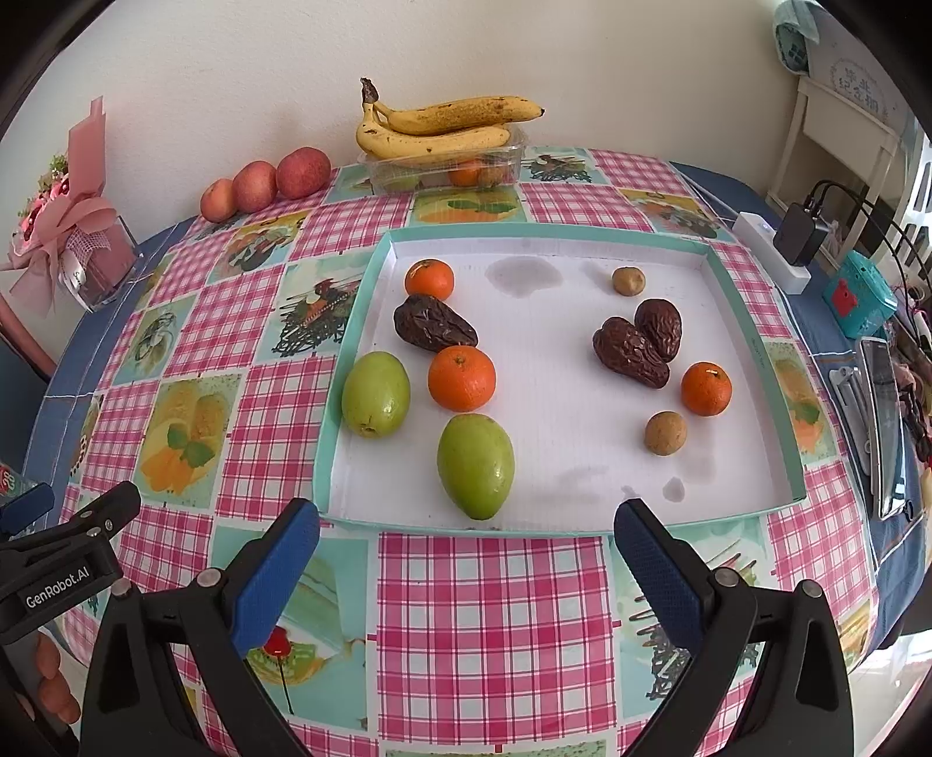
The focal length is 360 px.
From the viewpoint of someone facing the lens, which side is the wrinkled dark brown date seen at 622,348 on when compared to the large orange mandarin seen at 461,377, right or left? Answer: left
If the wrinkled dark brown date seen at 622,348 tows the green fruit seen at 473,450 behind it, which way is the pair heading in the image, right or left? Answer: right
